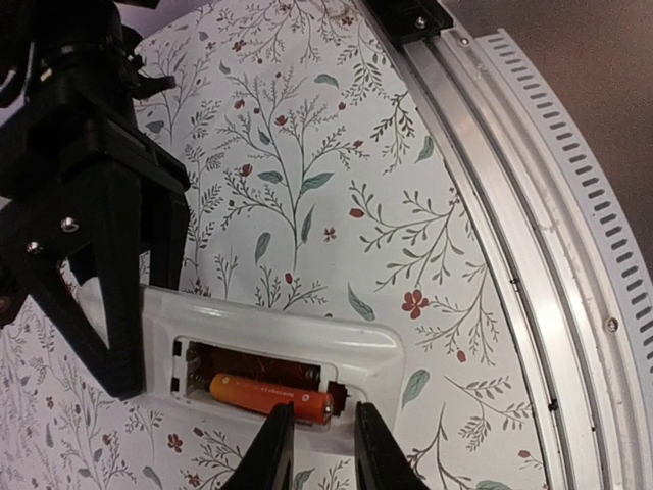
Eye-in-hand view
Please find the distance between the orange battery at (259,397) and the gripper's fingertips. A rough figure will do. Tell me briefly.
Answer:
2 cm from the fingertips.
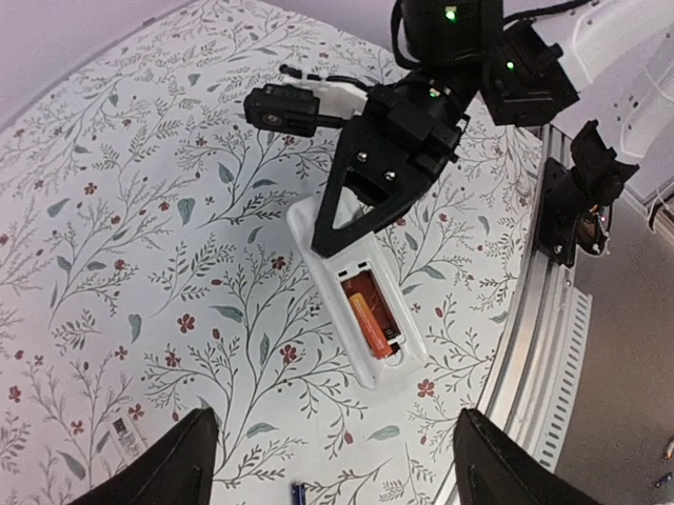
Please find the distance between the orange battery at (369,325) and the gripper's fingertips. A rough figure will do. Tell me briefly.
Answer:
12 cm from the fingertips.
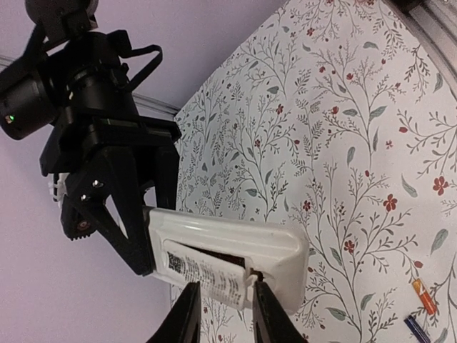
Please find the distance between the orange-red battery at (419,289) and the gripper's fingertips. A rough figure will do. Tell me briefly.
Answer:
23 cm from the fingertips.
